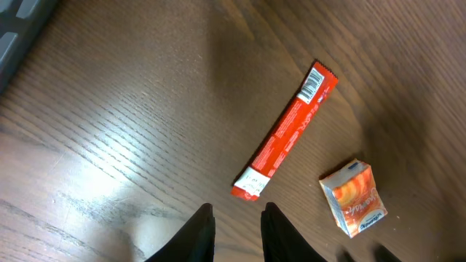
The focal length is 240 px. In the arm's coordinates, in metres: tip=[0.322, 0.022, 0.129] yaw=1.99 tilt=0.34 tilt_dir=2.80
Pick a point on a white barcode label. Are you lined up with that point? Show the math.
White barcode label: at (314, 80)
Going straight down, the gripper lands at: (199, 136)
Offset right in the image ≈ 0.111 m
Offset up in the image ≈ 0.053 m
Image right, in the arm's axes = (cos(yaw), sin(yaw)) = (cos(1.99), sin(1.99)) = (-0.407, 0.913)
Image up, in the arm's axes = (-sin(yaw), cos(yaw)) = (-0.913, -0.407)
Move = offset right × image right + offset up × image up = 0.111 × (-0.407, 0.913) + 0.053 × (-0.913, -0.407) = (-0.094, 0.080) m
Goal = tip + move = (0.322, 0.022) + (-0.094, 0.080) = (0.228, 0.102) m
Length of the move = √((-0.094)² + 0.080²) = 0.123 m
Lined up (within 0.02 m)? 0.123 ≥ 0.02, so no
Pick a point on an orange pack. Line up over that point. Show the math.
Orange pack: at (348, 185)
Going straight down, the gripper lands at: (199, 136)
Offset right in the image ≈ 0.145 m
Offset up in the image ≈ -0.050 m
Image right, in the arm's axes = (cos(yaw), sin(yaw)) = (cos(1.99), sin(1.99)) = (-0.407, 0.913)
Image up, in the arm's axes = (-sin(yaw), cos(yaw)) = (-0.913, -0.407)
Move = offset right × image right + offset up × image up = 0.145 × (-0.407, 0.913) + (-0.050) × (-0.913, -0.407) = (-0.013, 0.153) m
Goal = tip + move = (0.322, 0.022) + (-0.013, 0.153) = (0.309, 0.175) m
Length of the move = √((-0.013)² + 0.153²) = 0.154 m
Already lined up (within 0.02 m)? 0.154 ≥ 0.02, so no
